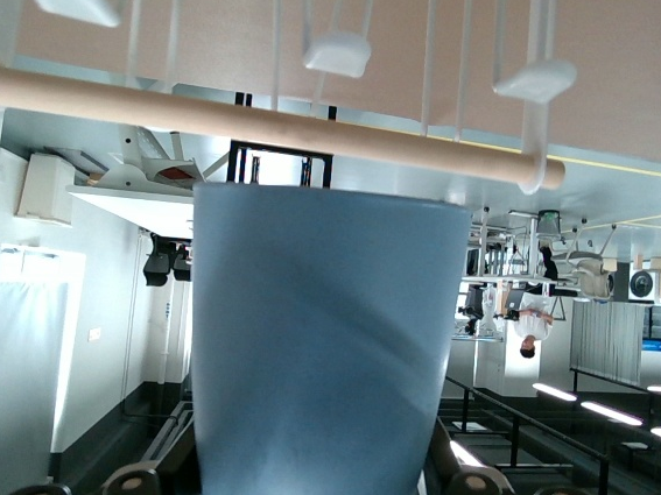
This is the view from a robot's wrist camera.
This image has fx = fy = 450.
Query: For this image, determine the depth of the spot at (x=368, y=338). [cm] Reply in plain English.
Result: The spot at (x=368, y=338) has a depth from the camera of 10.0 centimetres.
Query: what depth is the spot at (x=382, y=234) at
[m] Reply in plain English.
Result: The spot at (x=382, y=234) appears at a camera distance of 0.096 metres.
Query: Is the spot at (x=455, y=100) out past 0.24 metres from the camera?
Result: Yes
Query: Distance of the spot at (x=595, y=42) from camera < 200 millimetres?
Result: No
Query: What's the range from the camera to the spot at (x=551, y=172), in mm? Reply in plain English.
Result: The distance between the lens and the spot at (x=551, y=172) is 200 millimetres.
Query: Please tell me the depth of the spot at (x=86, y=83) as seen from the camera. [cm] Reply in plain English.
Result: The camera sees the spot at (x=86, y=83) at a depth of 17.1 centimetres.
